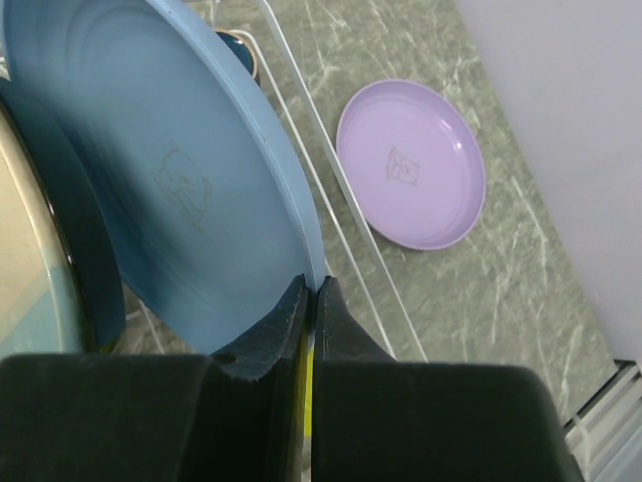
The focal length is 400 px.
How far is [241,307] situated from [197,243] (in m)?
0.037

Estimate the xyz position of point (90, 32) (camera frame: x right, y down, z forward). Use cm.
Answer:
(-8.9, -7.7, 14.6)

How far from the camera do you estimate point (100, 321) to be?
164 millimetres

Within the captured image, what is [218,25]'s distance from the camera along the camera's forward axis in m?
0.402

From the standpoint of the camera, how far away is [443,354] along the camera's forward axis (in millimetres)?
436

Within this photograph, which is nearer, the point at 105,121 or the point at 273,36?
the point at 105,121

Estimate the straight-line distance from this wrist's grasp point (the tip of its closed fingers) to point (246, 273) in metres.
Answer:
0.041

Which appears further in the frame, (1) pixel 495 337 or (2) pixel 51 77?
(1) pixel 495 337

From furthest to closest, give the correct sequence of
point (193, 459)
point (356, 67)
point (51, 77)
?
point (356, 67), point (51, 77), point (193, 459)

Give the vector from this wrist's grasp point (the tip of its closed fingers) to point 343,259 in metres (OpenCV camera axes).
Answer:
(0.020, 0.002, 0.259)

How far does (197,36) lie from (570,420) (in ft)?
1.949

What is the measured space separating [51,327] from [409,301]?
342 mm

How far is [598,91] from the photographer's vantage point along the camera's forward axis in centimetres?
47.7

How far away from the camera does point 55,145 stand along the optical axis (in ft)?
0.527

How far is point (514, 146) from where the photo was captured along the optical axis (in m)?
0.553

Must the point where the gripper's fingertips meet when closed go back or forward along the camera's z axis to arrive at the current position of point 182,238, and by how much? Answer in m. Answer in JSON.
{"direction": "forward", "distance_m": 0.039}

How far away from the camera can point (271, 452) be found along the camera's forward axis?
0.203 feet

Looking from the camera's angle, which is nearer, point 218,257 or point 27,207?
point 27,207

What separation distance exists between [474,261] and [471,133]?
15.7 cm

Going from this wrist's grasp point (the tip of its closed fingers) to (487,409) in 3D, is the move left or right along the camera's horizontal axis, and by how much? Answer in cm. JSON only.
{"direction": "right", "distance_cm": 1.8}

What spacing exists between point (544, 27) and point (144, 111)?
1.765ft

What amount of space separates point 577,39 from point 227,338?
53.8cm

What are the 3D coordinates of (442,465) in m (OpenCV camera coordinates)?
(0.008, 0.016, 0.028)

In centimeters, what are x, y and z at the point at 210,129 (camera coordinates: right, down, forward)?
(-4.4, -4.1, 14.6)

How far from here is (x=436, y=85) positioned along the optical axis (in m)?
0.514

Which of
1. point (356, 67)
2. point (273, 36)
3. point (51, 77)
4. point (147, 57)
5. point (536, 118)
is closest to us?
point (147, 57)

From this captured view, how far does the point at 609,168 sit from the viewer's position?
49.7 cm
